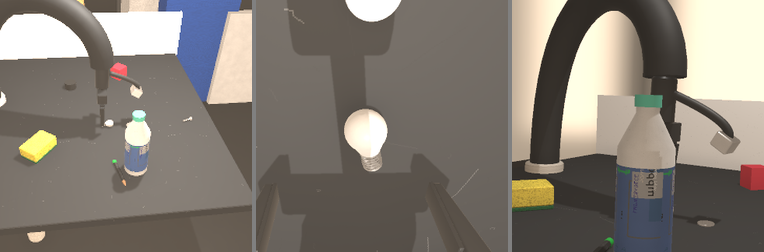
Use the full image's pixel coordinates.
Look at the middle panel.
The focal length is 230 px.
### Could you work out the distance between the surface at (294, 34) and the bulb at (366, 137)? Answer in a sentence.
The real-world distance between the surface at (294, 34) and the bulb at (366, 137) is approximately 60 mm.

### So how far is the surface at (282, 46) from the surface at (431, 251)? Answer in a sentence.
The surface at (431, 251) lies at a distance from the surface at (282, 46) of about 225 mm.

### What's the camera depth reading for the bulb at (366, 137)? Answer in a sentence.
The bulb at (366, 137) lies at roughly 114 mm from the camera.

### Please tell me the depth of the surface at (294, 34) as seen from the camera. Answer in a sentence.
From the lens, the surface at (294, 34) is about 99 mm away.

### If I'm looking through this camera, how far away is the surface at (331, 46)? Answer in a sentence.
The surface at (331, 46) appears at a camera distance of 106 mm.

